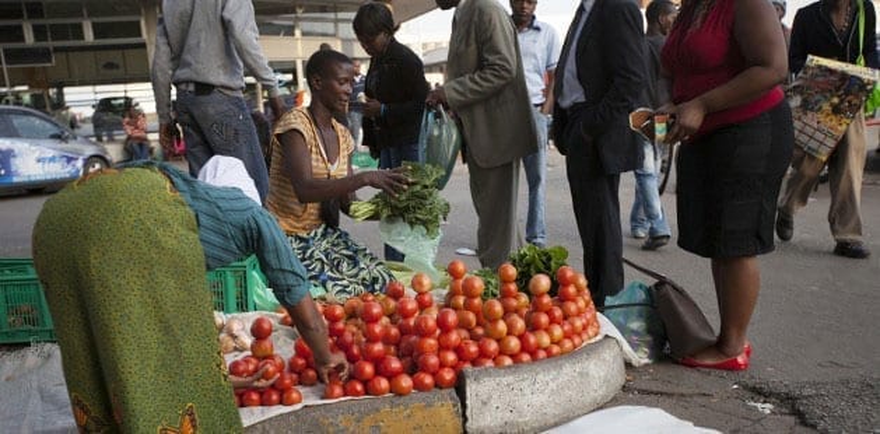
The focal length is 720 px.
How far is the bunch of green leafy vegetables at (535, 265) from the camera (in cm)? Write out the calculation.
Edges: (511, 263), (568, 263)
True span ≈ 28.2 cm
Apparent span = 568 − 511 = 57 px
Distance = focal length × true span ÷ apparent span = 720 × 28.2 ÷ 57 = 356.2 cm
